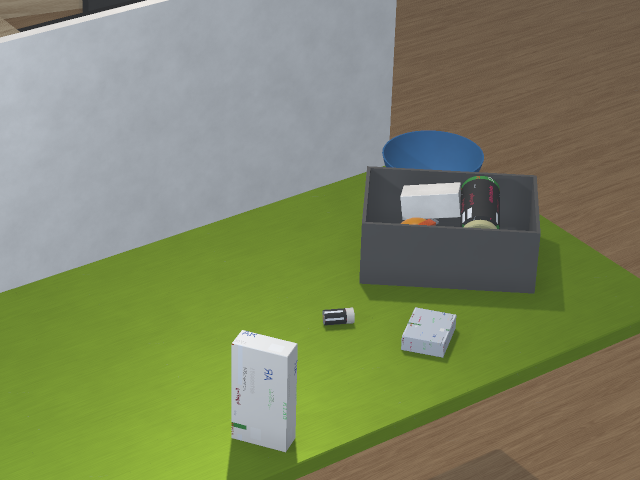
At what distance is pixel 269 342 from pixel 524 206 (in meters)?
0.765

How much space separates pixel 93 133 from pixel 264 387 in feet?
2.547

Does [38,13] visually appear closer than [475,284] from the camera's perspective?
No

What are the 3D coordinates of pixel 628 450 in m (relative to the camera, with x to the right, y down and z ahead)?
(0.661, 0.451, 4.003)

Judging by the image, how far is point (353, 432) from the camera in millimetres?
2844

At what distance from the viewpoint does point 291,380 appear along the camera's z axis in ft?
9.016

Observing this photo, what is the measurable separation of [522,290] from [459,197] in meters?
0.198

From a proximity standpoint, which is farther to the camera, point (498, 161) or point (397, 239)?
point (498, 161)

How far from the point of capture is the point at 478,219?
3.175 m

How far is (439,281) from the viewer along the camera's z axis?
319.2 cm

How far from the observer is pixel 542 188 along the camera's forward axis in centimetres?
497.0

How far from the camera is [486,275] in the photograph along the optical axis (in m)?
3.180

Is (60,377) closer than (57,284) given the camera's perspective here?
Yes

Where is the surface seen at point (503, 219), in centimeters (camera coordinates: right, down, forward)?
(32.9, -3.7, 334.5)

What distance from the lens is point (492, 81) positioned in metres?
5.511

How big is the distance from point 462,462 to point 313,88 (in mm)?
899

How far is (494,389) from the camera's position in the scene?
117.24 inches
